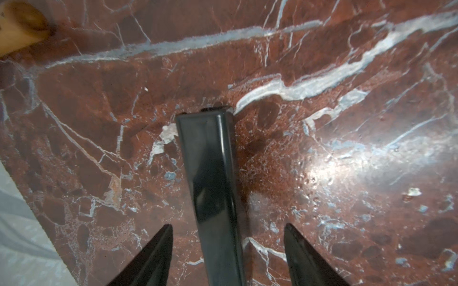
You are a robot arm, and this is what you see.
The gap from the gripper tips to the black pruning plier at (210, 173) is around 39 mm.
